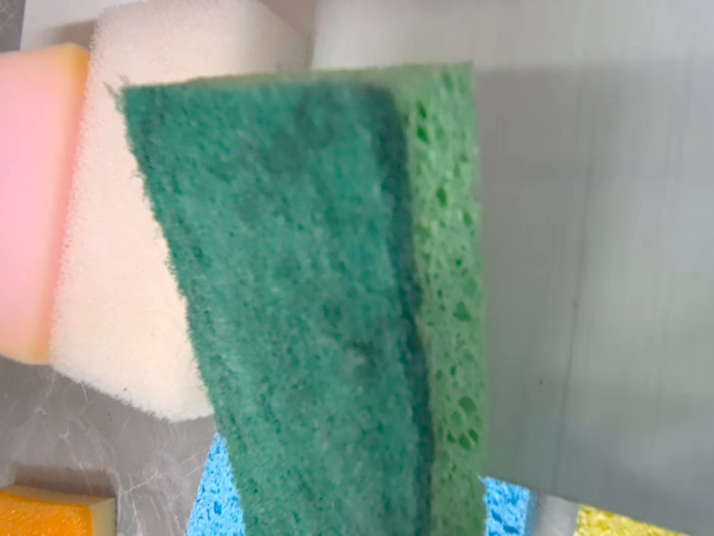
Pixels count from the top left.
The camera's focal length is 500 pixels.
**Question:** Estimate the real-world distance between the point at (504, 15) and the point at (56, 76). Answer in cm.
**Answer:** 14.8cm.

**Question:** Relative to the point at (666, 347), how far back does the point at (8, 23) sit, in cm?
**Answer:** 32.9cm.

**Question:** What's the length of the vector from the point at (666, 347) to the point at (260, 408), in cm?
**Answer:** 8.8cm.

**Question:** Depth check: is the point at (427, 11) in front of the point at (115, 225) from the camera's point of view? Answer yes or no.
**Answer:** Yes.

